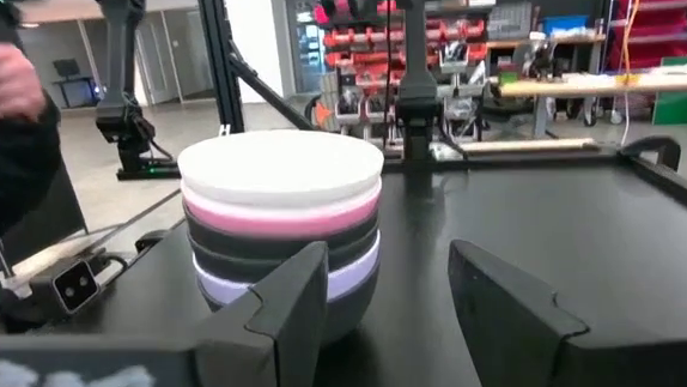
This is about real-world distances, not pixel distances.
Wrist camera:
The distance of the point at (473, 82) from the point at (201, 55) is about 4.02 m.
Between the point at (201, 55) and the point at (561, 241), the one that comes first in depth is the point at (561, 241).
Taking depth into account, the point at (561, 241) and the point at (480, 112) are 2.03 m apart.
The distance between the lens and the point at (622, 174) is 0.62 m.
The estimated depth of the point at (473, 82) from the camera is 2.24 m.
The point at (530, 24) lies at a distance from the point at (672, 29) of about 1.33 m.
